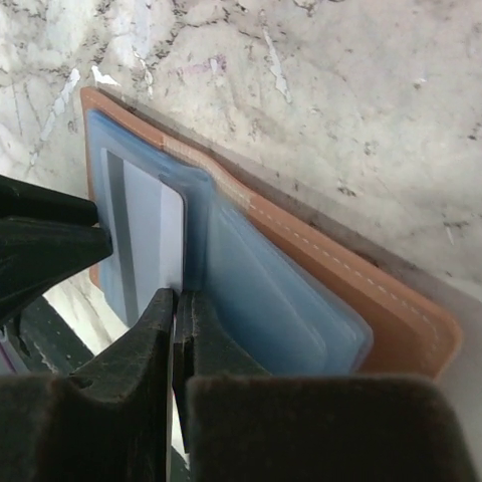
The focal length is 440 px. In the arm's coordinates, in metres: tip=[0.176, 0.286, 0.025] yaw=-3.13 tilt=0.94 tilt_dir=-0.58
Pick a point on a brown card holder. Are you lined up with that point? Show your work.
Brown card holder: at (418, 333)
Going straight down, the gripper lands at: (214, 283)
Offset right in the image ≈ 0.072 m
Offset up in the image ≈ 0.018 m (as if seen from straight overhead; perspective puts the point's pixel below the landing spot)
Image right, in the arm's axes = (cos(yaw), sin(yaw)) = (cos(-3.13), sin(-3.13)) = (-1.000, -0.012)
Image up, in the arm's axes = (-sin(yaw), cos(yaw)) = (0.012, -1.000)
Move = offset right · image right + offset up · image up = 0.072 · (-1.000, -0.012) + 0.018 · (0.012, -1.000) = (-0.072, -0.019) m
Target = tip + move = (0.176, 0.286) + (-0.072, -0.019) = (0.104, 0.267) m
Length of the move = √((-0.072)² + (-0.019)²) = 0.074 m
Lined up (within 0.02 m)? 0.074 ≥ 0.02, so no
